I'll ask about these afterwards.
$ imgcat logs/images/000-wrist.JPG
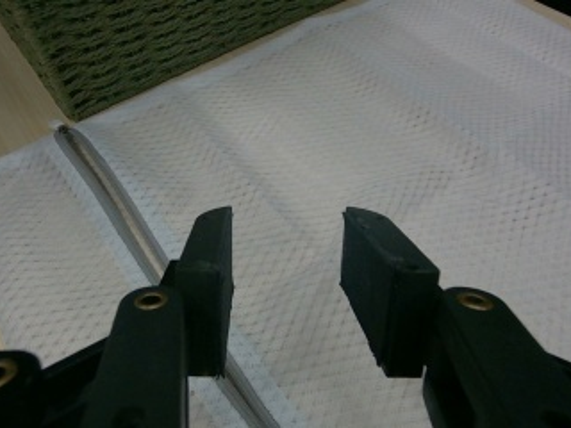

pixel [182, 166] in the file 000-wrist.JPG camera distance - 256 millimetres
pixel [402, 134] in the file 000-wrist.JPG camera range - 288 millimetres
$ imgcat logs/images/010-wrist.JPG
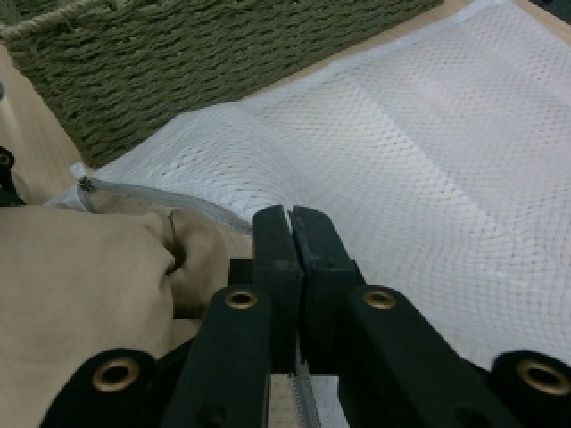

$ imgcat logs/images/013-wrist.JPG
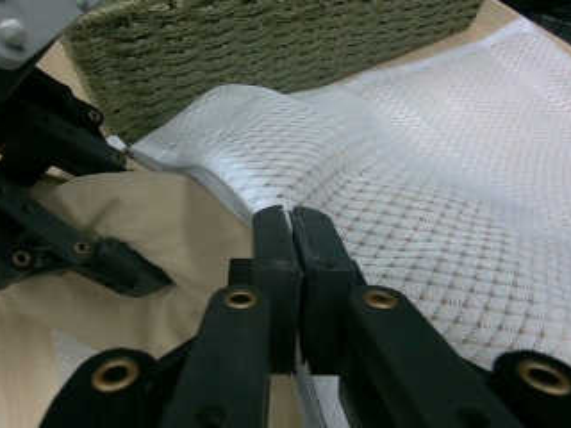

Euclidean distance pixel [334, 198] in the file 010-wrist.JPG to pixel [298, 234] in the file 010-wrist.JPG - 187 millimetres
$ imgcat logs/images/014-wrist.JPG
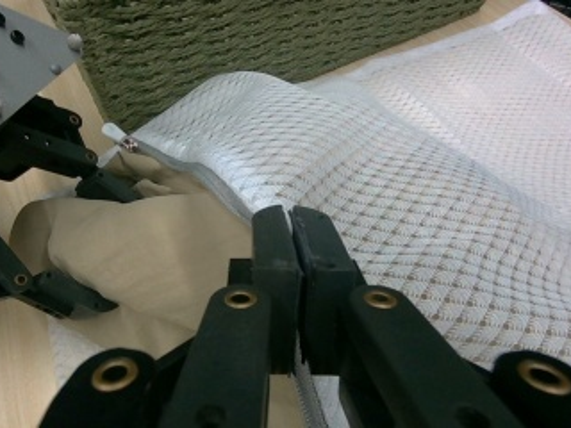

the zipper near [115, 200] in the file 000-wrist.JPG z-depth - 236 millimetres
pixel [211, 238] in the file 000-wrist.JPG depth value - 86 millimetres
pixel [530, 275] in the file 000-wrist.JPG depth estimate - 231 millimetres
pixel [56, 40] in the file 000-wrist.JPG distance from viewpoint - 227 millimetres
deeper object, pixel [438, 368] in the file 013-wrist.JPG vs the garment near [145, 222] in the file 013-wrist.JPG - The garment near [145, 222] in the file 013-wrist.JPG
